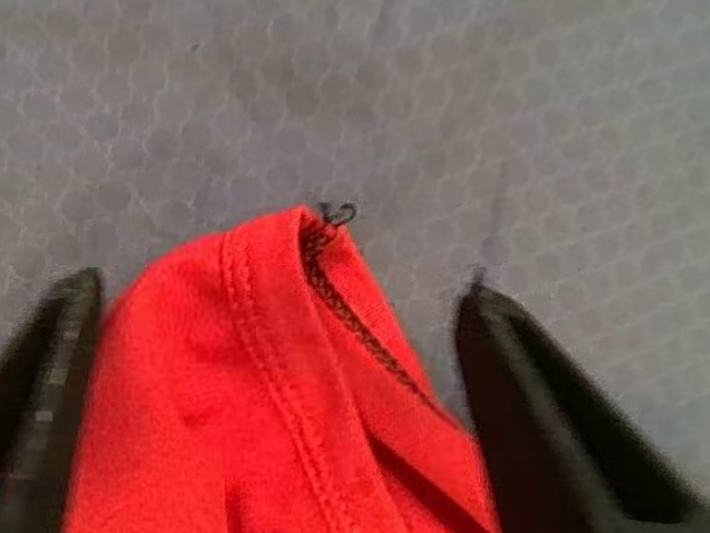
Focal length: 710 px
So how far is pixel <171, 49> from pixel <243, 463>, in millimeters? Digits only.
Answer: 86
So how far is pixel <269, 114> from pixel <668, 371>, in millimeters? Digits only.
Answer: 107
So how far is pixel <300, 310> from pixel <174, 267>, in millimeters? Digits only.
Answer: 26
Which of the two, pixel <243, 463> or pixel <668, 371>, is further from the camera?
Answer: pixel <668, 371>
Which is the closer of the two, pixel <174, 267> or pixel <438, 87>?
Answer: pixel <174, 267>
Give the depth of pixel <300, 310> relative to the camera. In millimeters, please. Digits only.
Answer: 130
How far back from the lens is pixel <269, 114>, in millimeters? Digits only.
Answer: 152
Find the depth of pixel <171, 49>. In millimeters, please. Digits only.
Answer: 147
